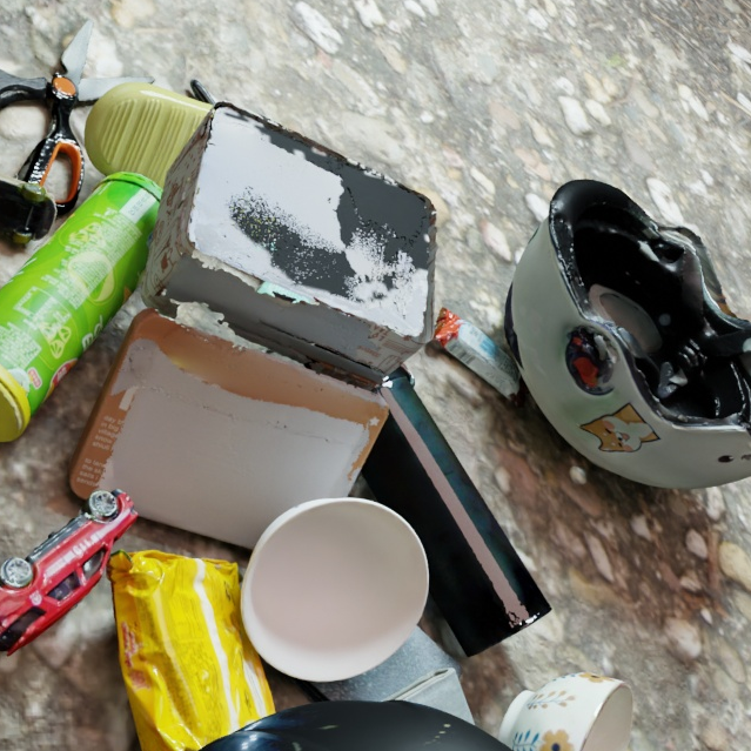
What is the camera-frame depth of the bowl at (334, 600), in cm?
67.4
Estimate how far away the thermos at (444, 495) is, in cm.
78.0
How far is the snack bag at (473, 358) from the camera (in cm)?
91.0
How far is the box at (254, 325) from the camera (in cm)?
69.2
